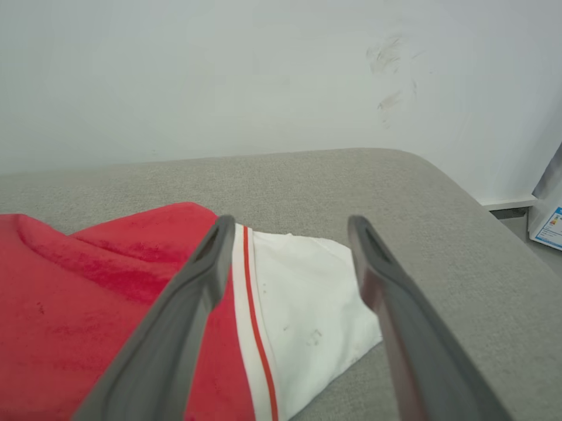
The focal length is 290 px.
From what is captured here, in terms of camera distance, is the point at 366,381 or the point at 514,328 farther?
the point at 514,328

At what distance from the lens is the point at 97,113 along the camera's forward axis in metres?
0.51

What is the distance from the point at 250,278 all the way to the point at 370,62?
0.48 meters

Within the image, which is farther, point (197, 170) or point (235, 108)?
point (235, 108)

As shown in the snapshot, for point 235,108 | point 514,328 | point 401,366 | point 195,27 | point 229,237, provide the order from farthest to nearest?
point 235,108
point 195,27
point 514,328
point 229,237
point 401,366

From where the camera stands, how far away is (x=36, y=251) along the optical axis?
0.714ft

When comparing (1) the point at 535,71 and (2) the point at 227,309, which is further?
(1) the point at 535,71

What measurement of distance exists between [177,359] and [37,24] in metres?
0.59

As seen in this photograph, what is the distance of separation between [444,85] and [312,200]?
455mm

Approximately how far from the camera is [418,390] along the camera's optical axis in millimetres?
57

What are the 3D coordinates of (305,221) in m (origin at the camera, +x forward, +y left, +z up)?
(0.293, -0.026, -0.011)

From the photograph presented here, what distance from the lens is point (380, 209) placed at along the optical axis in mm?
315

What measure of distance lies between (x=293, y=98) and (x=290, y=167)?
213 mm

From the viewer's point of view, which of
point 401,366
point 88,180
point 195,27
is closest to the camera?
point 401,366

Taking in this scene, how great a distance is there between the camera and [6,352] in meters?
0.16

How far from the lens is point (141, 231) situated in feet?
0.78

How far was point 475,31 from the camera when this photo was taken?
0.51 m

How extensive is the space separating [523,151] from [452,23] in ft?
1.39

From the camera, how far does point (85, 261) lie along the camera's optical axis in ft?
0.69

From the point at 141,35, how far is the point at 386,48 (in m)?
0.42

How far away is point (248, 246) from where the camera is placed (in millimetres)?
237

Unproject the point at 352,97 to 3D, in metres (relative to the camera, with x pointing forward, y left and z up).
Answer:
(0.552, -0.141, 0.223)

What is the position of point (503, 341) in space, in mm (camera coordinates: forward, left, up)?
(200, -164, -97)
